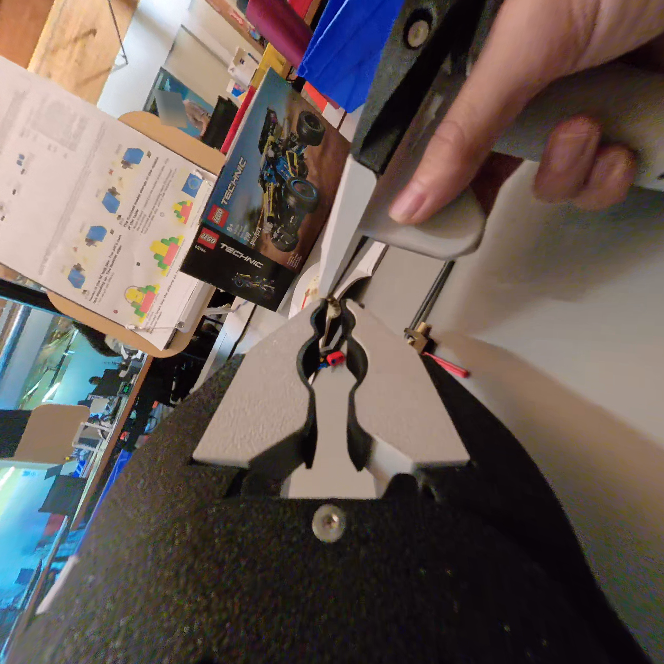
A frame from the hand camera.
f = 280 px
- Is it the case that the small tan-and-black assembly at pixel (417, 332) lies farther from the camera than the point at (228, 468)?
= Yes
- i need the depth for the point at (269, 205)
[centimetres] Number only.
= 36.0
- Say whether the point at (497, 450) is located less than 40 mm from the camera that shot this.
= No
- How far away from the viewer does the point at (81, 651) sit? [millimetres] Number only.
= 37
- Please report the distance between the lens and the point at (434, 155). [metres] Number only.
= 0.094
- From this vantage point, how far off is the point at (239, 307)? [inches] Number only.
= 23.4
